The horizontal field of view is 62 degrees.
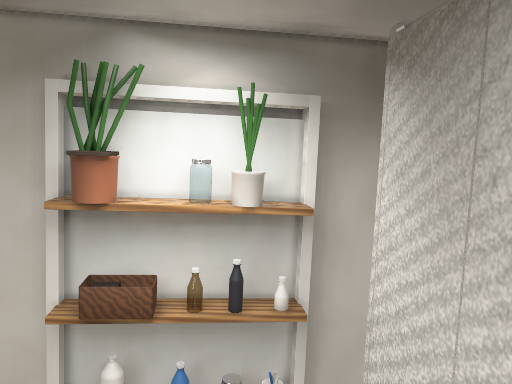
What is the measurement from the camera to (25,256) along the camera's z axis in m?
1.837

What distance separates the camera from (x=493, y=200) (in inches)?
32.32

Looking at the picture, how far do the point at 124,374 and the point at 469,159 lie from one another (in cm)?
169.7

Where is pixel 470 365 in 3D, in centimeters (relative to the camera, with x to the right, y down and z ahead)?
(44.3, 35.8, 87.4)

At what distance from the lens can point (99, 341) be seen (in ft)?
6.130

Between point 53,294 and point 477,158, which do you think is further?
point 53,294

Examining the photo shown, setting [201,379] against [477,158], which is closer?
[477,158]

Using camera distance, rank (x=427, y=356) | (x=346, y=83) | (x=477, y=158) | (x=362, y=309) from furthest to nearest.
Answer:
(x=362, y=309) > (x=346, y=83) > (x=427, y=356) > (x=477, y=158)

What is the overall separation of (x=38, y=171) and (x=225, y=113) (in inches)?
33.03

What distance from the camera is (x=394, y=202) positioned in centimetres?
123.5

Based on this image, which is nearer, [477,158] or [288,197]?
[477,158]

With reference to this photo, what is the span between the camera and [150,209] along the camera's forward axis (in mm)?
1639

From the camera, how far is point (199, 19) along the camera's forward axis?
174.1 centimetres

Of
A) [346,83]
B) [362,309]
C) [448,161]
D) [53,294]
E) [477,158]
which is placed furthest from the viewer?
[362,309]

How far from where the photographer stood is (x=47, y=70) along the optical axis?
176.9 centimetres

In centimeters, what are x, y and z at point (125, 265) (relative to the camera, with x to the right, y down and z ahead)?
(-57.0, 32.1, 184.8)

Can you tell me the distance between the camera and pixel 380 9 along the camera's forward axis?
1.523 meters

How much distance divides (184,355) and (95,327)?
0.413 metres

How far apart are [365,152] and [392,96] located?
2.402 feet

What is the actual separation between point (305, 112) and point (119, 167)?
0.840 metres

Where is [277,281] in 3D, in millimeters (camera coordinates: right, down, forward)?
(99, 412, 1946)

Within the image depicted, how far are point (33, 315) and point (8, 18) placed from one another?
1263 mm

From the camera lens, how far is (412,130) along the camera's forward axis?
1.143 meters
